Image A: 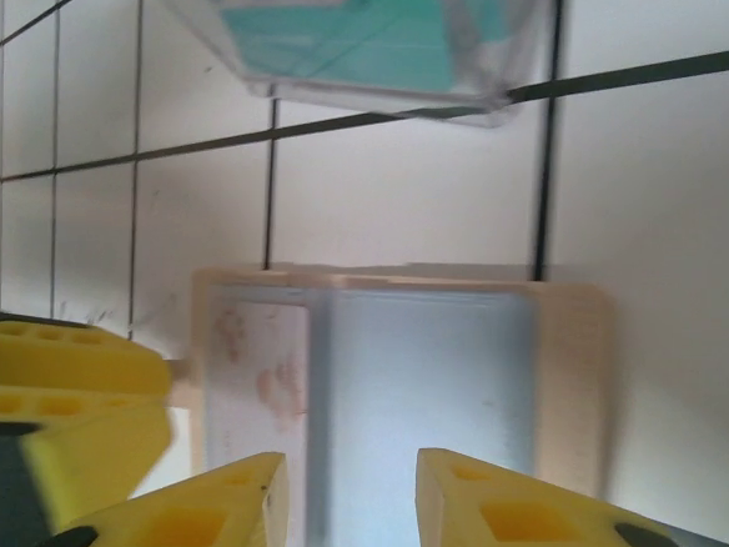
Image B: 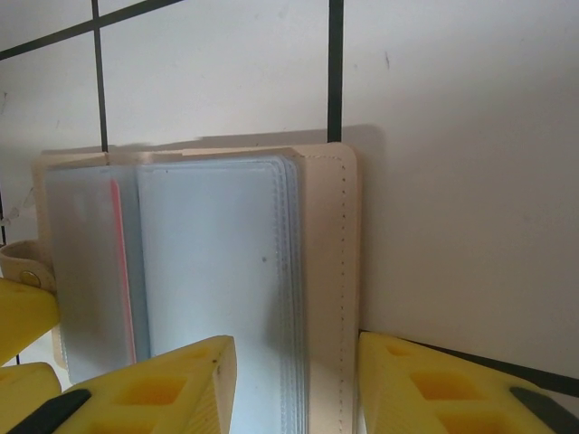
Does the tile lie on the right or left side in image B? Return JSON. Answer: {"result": "left"}
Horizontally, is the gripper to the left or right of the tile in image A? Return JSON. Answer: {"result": "right"}
